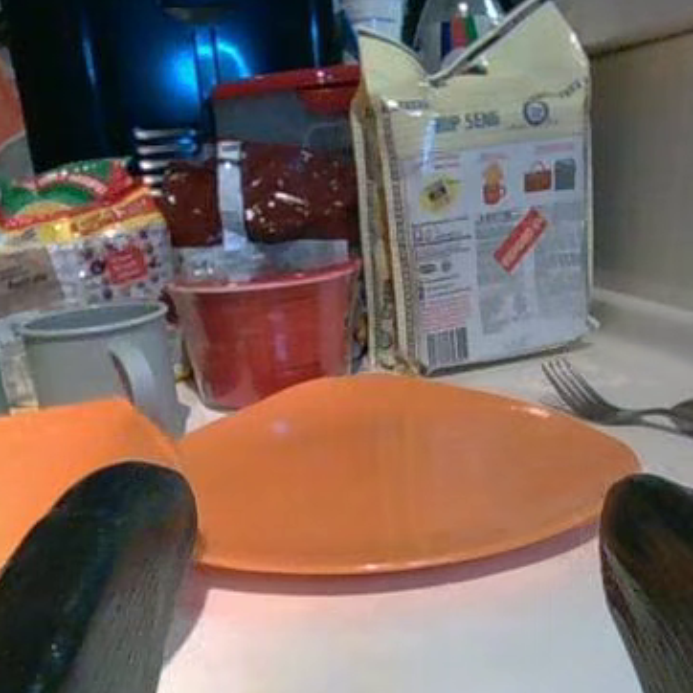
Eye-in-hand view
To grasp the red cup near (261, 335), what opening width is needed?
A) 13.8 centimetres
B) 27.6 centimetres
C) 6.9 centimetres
C

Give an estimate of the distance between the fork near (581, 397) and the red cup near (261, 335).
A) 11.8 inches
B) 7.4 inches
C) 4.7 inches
B

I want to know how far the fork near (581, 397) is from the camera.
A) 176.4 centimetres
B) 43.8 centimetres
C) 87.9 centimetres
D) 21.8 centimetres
B

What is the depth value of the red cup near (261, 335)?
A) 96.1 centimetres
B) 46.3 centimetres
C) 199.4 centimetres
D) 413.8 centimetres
B

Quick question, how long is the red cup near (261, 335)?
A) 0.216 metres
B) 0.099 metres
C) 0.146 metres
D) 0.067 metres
B

